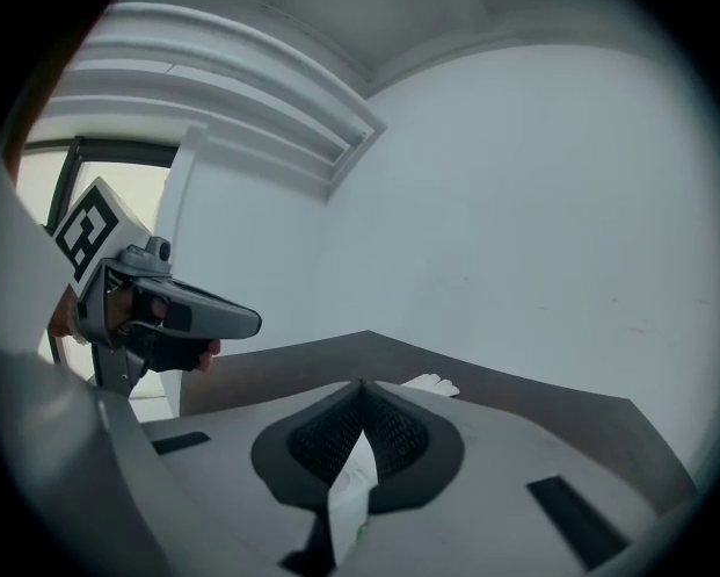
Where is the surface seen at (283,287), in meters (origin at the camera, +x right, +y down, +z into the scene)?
(-0.519, -0.010, 1.136)

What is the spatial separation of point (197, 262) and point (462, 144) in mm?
1461

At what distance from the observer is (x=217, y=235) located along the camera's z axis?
2.677ft

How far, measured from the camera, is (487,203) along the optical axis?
22.29 inches

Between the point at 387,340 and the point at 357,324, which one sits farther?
the point at 357,324

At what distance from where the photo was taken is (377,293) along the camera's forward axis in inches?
36.28

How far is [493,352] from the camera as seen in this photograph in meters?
0.536

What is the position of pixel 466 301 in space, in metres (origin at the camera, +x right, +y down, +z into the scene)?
(0.415, 0.047, 0.621)

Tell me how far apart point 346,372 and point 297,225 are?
103.4 centimetres

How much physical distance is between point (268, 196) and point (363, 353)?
108.5 cm

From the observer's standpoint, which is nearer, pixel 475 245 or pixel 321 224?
pixel 475 245

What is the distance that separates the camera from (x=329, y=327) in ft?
3.890

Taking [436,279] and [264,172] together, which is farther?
[264,172]

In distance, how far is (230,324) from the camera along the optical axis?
116mm

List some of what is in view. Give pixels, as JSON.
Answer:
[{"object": "pack", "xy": [351, 487]}]

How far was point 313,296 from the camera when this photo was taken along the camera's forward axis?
1305 millimetres

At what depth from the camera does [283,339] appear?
1.163 m

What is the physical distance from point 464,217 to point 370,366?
0.676 m
